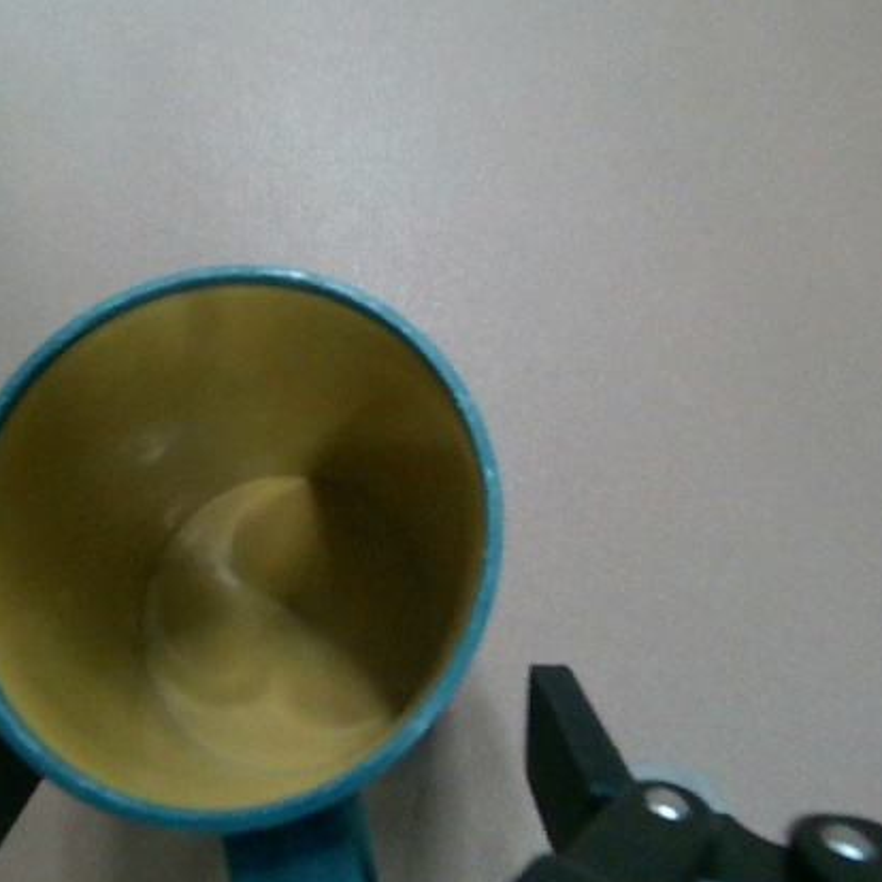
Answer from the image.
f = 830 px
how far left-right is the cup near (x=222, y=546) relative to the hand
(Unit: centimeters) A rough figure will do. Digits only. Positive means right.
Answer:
-2
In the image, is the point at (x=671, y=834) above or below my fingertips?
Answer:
Below
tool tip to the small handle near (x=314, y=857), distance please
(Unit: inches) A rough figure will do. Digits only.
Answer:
2
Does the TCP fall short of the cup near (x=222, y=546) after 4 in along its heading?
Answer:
No
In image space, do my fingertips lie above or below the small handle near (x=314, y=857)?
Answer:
Above
